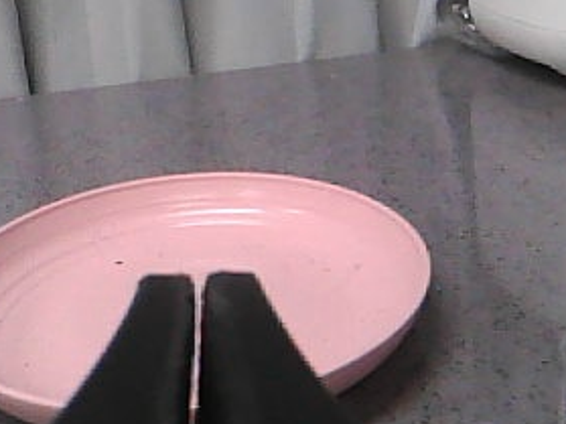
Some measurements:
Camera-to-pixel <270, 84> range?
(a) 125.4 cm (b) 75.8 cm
(b)
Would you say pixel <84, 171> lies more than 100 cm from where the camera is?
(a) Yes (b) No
(b)
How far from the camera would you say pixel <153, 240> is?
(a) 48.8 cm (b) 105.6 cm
(a)
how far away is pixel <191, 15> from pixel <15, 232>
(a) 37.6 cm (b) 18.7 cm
(a)
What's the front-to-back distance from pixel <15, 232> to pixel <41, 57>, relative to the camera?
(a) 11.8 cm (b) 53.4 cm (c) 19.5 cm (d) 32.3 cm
(d)
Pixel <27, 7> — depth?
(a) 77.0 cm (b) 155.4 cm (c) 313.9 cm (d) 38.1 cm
(a)
